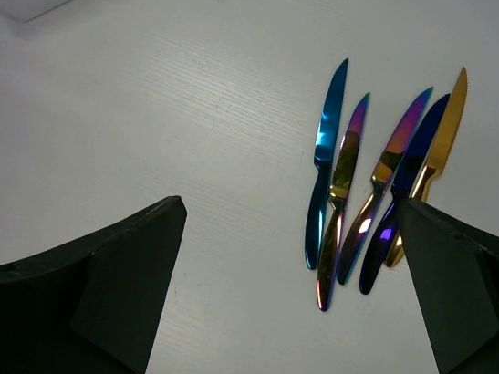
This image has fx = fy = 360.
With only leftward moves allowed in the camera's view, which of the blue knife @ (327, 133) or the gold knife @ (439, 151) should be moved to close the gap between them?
the gold knife

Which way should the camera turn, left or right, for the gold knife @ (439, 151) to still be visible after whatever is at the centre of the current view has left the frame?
right

